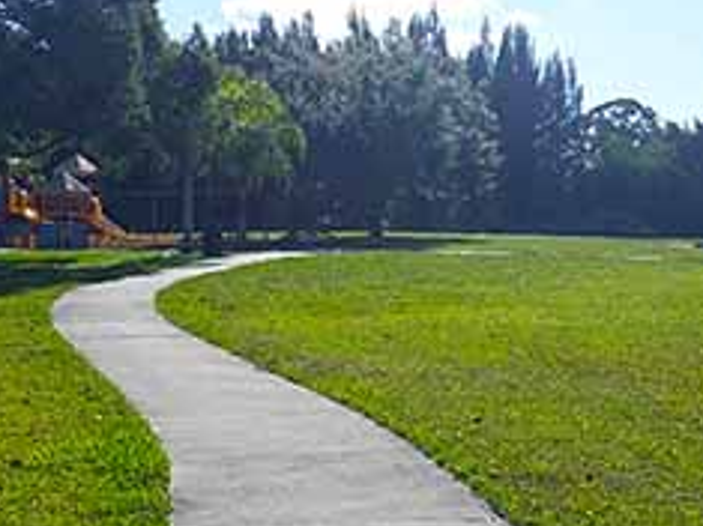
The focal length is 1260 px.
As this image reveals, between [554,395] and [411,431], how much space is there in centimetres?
210

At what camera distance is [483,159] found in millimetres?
56997

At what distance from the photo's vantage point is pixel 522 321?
1643cm

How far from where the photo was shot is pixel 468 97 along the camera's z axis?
186ft

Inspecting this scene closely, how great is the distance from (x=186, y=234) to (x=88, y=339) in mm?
23587

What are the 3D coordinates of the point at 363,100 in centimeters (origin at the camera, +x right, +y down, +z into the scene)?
(46, -649, 5024)

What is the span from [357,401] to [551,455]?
2308 millimetres

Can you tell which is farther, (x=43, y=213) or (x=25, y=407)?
(x=43, y=213)

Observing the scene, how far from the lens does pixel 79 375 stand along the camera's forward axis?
1106 cm

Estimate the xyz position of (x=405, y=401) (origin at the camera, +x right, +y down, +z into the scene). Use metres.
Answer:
(0.40, 1.05, 9.54)

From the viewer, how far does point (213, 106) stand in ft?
117

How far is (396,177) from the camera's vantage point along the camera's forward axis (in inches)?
1981

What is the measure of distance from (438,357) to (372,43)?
2037 inches

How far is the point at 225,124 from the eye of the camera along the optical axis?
1483 inches

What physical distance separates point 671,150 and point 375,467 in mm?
64010

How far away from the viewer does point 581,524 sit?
19.5 ft

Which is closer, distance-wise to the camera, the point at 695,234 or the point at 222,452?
the point at 222,452

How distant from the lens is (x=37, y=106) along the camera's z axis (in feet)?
88.1

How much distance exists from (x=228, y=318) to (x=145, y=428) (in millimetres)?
8155

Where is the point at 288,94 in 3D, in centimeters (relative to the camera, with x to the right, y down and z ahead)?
(-266, -711, 5297)

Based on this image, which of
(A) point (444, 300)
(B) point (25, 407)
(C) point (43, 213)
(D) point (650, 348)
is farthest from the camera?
(C) point (43, 213)

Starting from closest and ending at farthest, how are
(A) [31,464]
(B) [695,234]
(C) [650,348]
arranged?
(A) [31,464] → (C) [650,348] → (B) [695,234]

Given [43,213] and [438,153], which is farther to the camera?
[438,153]
